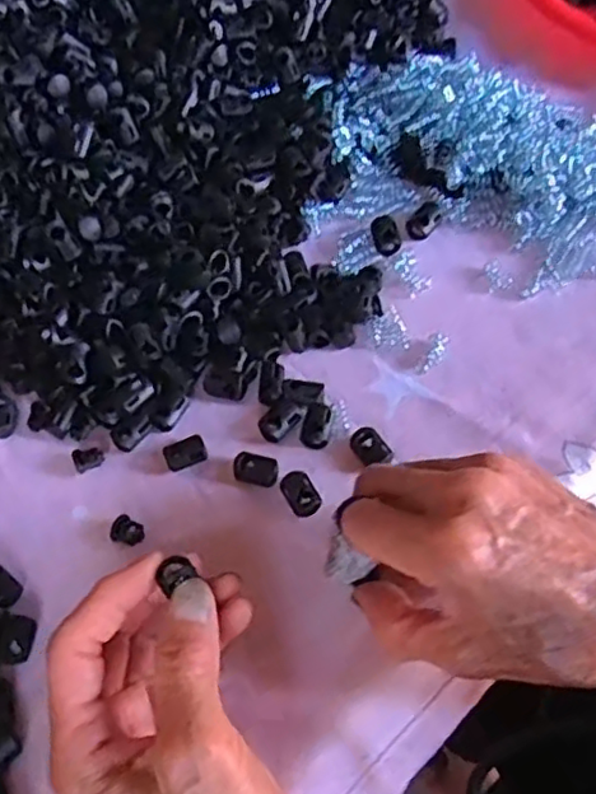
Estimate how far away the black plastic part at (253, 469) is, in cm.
35.0
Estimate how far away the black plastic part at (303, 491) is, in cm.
34.5
